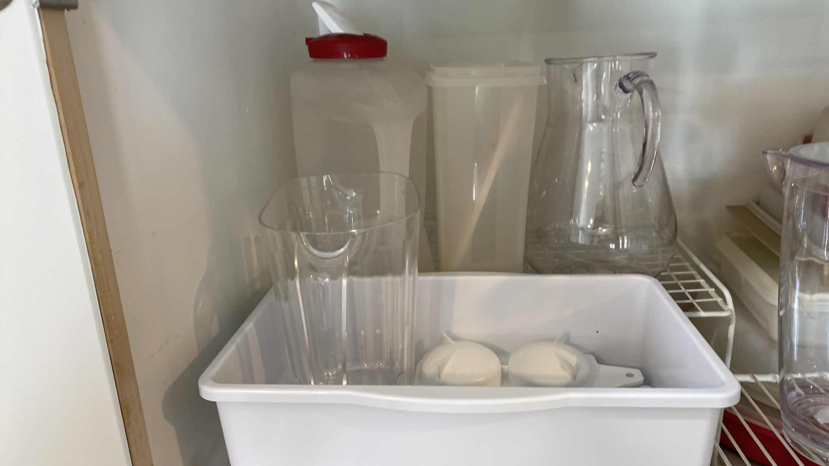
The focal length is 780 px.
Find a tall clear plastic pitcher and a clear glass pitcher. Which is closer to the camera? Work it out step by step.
Tall clear plastic pitcher: at (346, 275), depth ≈ 68.1 cm
Clear glass pitcher: at (601, 172), depth ≈ 80.0 cm
Compare the depths: 68.1 < 80.0
Closer: tall clear plastic pitcher
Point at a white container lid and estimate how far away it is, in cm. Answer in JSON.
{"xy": [484, 74], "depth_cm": 79.2}
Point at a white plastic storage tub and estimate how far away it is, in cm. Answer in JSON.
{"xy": [489, 410], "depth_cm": 56.4}
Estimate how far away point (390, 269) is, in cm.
68.6
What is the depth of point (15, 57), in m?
0.477
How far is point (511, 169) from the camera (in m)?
0.825
